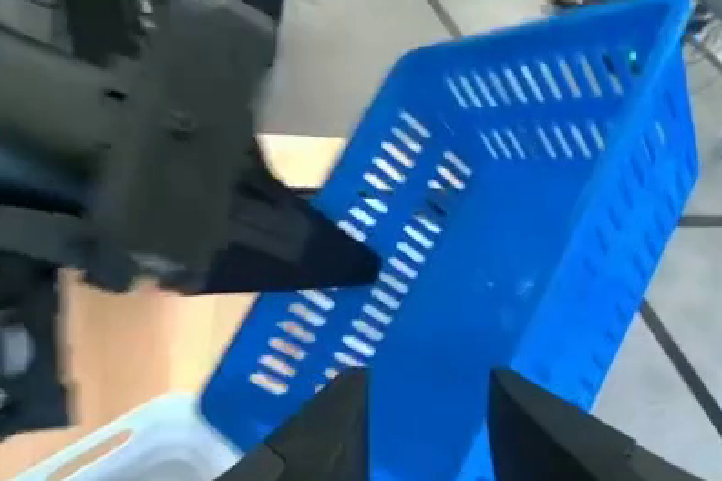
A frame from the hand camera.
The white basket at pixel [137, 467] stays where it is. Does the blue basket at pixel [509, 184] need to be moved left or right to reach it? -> left
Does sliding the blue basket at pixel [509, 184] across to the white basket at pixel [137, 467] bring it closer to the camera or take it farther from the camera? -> farther
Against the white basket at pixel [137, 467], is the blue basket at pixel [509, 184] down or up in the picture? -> up
